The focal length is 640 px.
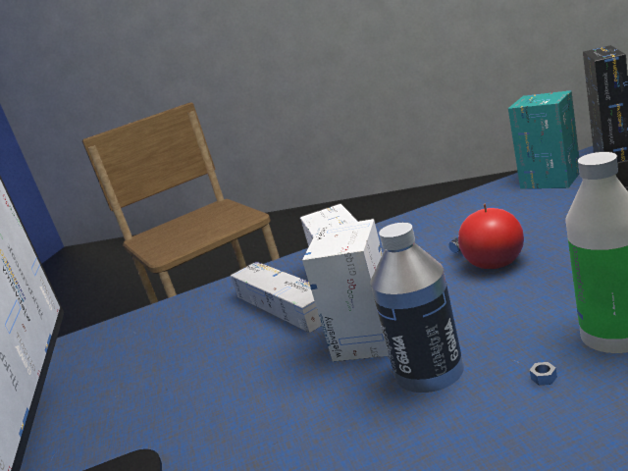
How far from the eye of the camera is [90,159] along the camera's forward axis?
221.4 centimetres

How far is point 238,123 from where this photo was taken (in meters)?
3.514

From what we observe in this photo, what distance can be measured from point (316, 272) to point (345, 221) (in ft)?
0.613

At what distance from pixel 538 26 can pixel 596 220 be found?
8.973 feet

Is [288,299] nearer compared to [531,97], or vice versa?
[288,299]

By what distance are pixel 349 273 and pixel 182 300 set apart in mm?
384

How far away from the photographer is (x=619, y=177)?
2.216ft

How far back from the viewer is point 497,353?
616mm

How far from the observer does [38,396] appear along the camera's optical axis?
0.576 m

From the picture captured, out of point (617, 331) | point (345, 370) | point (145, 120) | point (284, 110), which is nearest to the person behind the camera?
point (617, 331)

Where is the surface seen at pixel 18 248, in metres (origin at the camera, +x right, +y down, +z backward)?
(-0.309, 0.014, -0.664)

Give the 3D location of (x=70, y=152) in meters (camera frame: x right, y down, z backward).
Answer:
(-1.476, -0.502, -3.852)

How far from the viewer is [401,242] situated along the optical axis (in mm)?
554

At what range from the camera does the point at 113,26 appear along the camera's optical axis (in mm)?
3448

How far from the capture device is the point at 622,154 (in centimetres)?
92.4

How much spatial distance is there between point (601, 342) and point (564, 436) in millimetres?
116

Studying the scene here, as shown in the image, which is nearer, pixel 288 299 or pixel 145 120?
pixel 288 299
